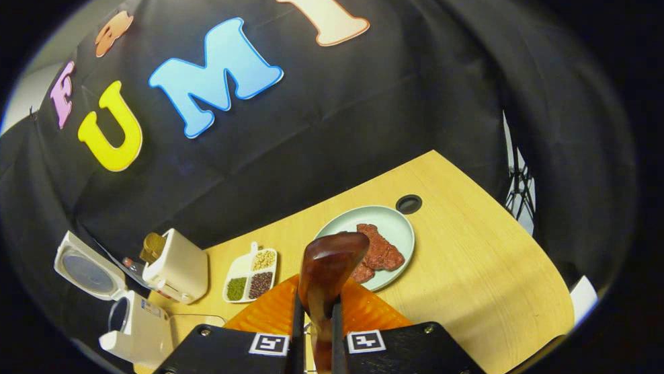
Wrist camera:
As far as I can tell, the desk seen at (x=474, y=275) is 0.223 m from the camera.
Measured from the camera, the farther of the plate seen at (x=394, y=221) and the wooden spoon seen at (x=328, y=268) is the plate.
Checking pixel (x=423, y=270) against pixel (x=356, y=225), the farther from the camera turns out to be pixel (x=356, y=225).
Along the camera's viewing axis, the chopstick holder seen at (x=179, y=266) is 0.399 m out.
The vector from the desk seen at (x=474, y=275) to the plate seen at (x=394, y=221) has a length of 0.175 m.
When pixel (x=485, y=193) and pixel (x=480, y=109) are compared by distance to the camera, the closer is pixel (x=485, y=193).
In this image, the depth of pixel (x=263, y=163) is roughly 0.584 m.
The Euclidean distance from the chopstick holder seen at (x=179, y=266) to the wooden spoon seen at (x=328, y=268) measures 0.522 m.
